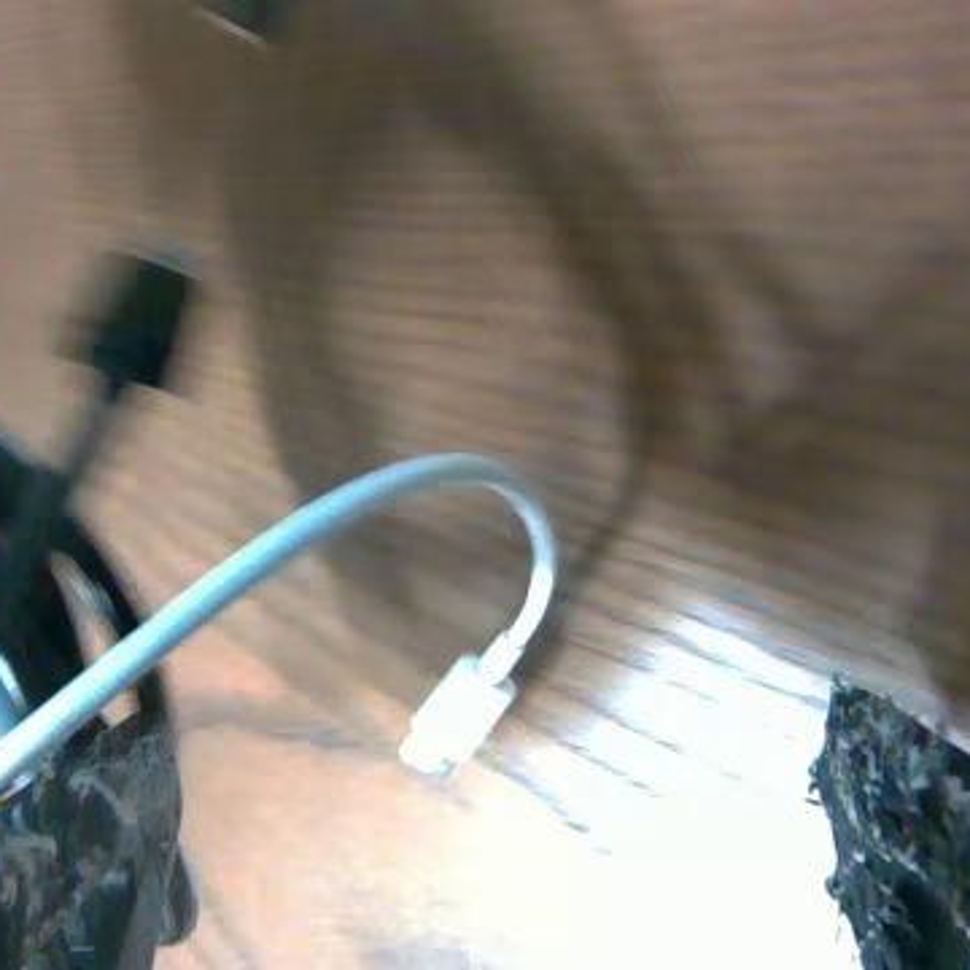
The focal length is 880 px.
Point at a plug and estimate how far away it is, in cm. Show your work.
Position in the image: (462, 712)
Edges: (426, 698), (484, 742)
Size in pixels = √((484 − 426)² + (742 − 698)²) = 73 px
Real size ≈ 1.4 cm
Distance = focal length × real size / size in pixels = 880 × 1.4 / 73 = 16.9 cm
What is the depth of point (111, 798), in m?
0.084
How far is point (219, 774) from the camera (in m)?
0.210
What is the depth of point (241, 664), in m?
0.203
